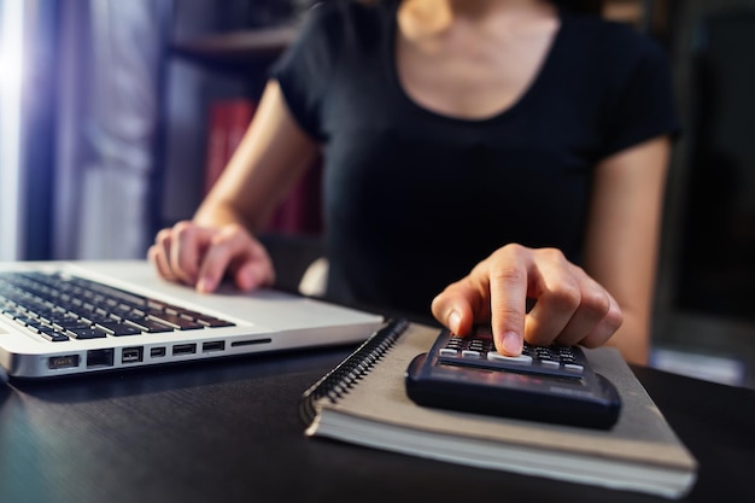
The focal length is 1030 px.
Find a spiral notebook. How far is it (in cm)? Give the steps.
Pixel: (495, 439)
Endpoints: (310, 389), (694, 461)
Apparent span = sqrt((694 - 310)^2 + (461 - 389)^2) = 391 px
True span: about 14.4 cm
Distance = focal length * true span / apparent span = 1030 * 14.4 / 391 = 37.9 cm
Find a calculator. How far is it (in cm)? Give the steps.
Pixel: (511, 382)
Endpoints: (410, 366), (620, 399)
Apparent span = sqrt((620 - 410)^2 + (399 - 366)^2) = 213 px
True span: about 8.2 cm
Distance = focal length * true span / apparent span = 1030 * 8.2 / 213 = 39.7 cm
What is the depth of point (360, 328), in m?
0.539
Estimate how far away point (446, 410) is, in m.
0.393
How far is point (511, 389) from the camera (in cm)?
38.8
